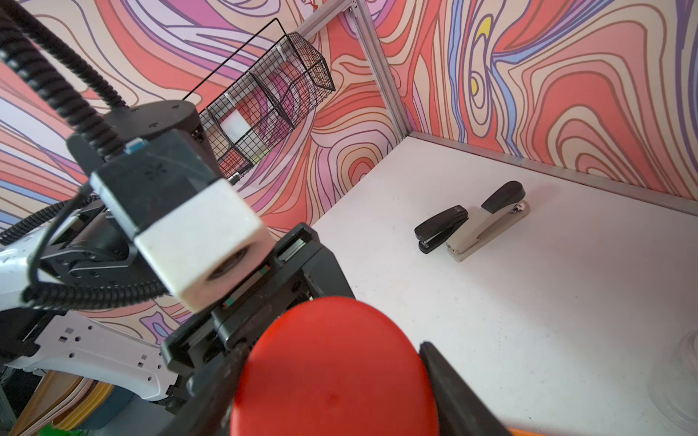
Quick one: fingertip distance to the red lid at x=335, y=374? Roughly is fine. approx. 2 cm
